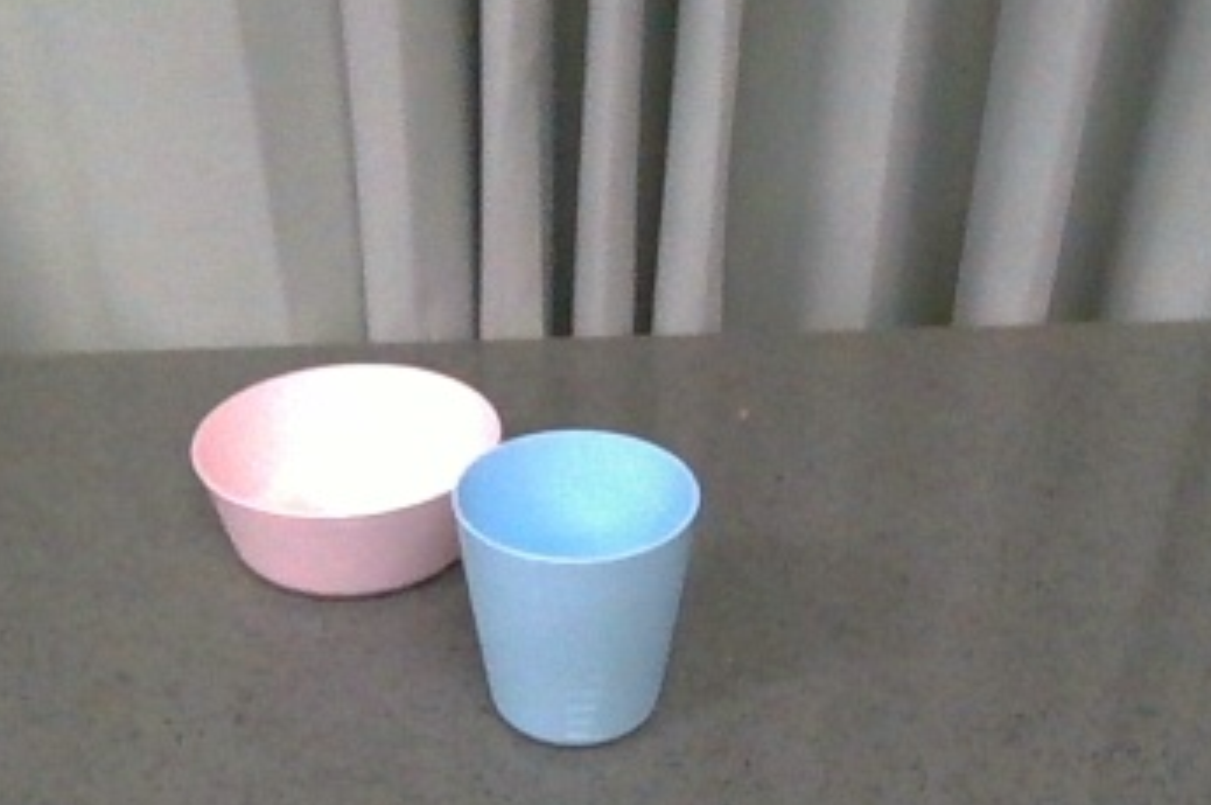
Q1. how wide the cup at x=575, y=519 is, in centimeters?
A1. 6.4 centimeters

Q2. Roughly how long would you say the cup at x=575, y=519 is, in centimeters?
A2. 10.3 centimeters

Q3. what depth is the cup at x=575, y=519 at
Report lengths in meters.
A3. 0.469 meters

